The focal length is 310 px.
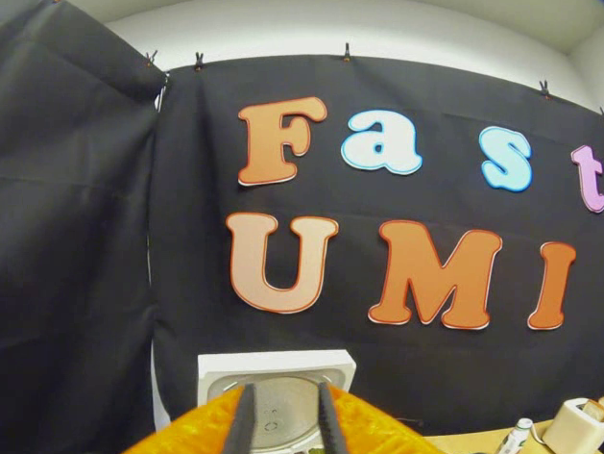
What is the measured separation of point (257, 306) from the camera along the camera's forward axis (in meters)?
0.850

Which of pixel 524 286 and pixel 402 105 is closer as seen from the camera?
pixel 524 286

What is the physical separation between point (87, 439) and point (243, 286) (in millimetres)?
710

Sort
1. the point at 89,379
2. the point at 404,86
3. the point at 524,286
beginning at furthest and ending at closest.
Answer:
the point at 404,86 → the point at 524,286 → the point at 89,379

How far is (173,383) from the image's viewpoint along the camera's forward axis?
0.888 m

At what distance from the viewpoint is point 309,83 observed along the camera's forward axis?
892mm

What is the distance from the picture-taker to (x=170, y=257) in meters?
0.933

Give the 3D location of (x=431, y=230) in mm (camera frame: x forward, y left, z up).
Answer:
(756, -340, -3)

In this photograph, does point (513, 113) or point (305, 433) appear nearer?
point (305, 433)

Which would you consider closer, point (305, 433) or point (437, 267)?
point (305, 433)

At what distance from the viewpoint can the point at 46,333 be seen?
476mm

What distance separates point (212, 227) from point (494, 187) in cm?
85.8

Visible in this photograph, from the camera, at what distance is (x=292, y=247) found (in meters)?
0.846

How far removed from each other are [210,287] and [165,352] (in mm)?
325

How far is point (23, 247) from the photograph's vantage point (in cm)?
45.1

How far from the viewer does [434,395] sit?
2.287 ft

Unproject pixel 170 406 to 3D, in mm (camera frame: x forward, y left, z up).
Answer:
(875, 486, -739)

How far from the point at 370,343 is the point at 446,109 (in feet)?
2.635

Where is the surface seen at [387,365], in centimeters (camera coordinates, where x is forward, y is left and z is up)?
(73.3, -23.9, -42.1)

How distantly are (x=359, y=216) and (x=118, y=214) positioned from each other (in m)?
0.697

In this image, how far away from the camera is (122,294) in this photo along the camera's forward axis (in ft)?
2.582

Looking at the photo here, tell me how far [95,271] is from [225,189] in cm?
47.7

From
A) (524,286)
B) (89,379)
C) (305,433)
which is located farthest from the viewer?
(524,286)
